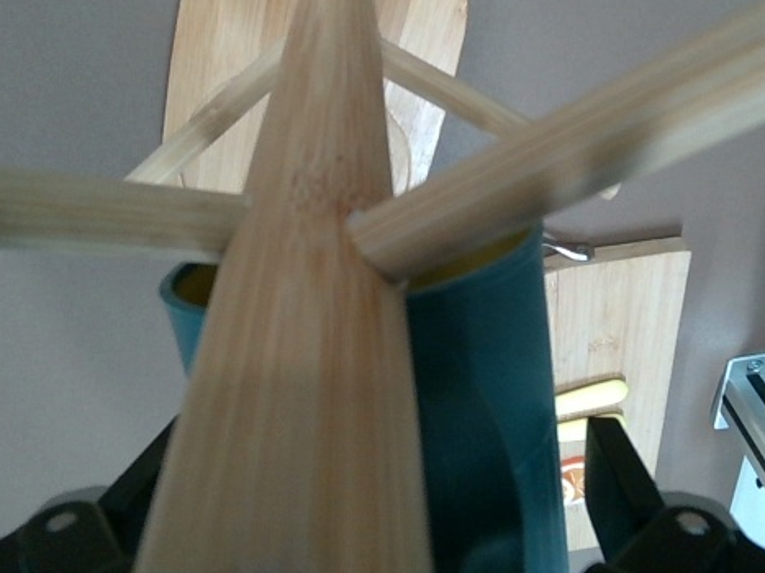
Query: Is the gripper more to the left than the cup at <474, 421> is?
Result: yes
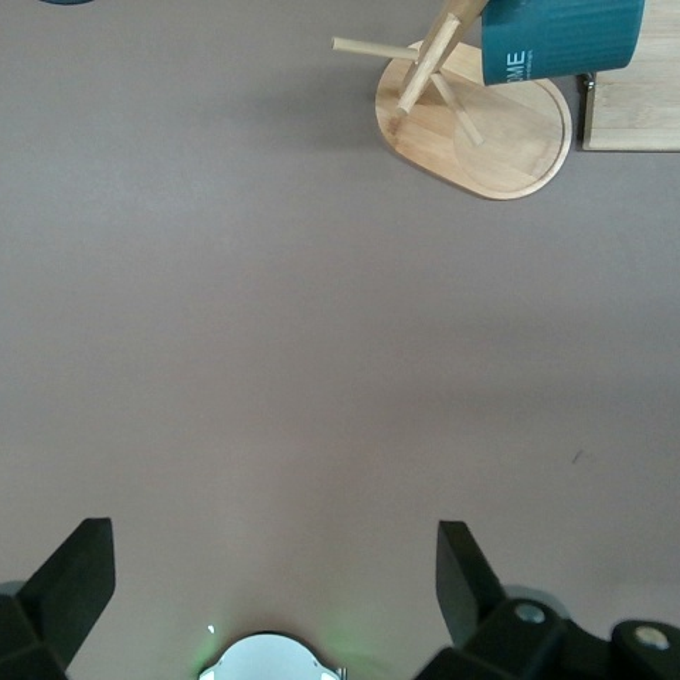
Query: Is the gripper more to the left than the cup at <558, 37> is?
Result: yes
